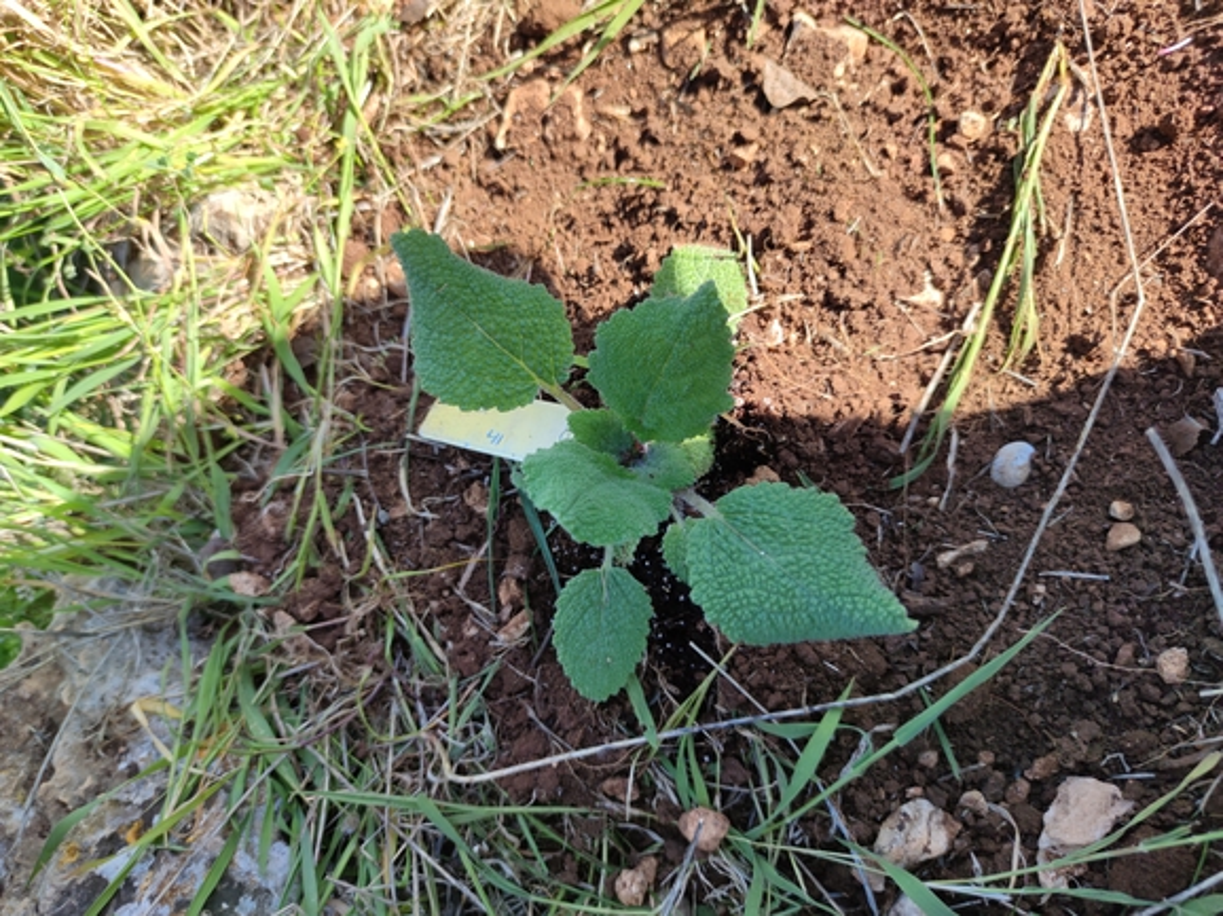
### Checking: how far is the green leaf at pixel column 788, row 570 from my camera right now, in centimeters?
43.9 cm

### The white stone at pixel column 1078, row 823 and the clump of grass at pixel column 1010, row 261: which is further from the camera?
the clump of grass

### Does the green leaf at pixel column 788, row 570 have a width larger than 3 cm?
yes

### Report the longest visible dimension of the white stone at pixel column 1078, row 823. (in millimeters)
43 mm

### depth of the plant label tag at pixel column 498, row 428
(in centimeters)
53.9 cm

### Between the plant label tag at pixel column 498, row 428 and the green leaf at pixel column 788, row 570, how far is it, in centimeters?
16.0 cm

